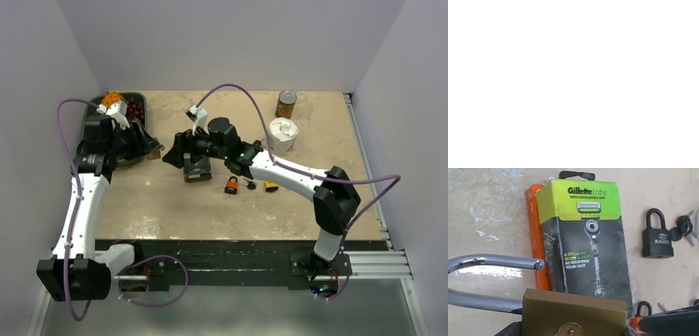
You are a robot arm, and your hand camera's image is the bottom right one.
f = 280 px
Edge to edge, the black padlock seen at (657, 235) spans 5 centimeters.
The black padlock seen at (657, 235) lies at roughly 47 centimeters from the camera.
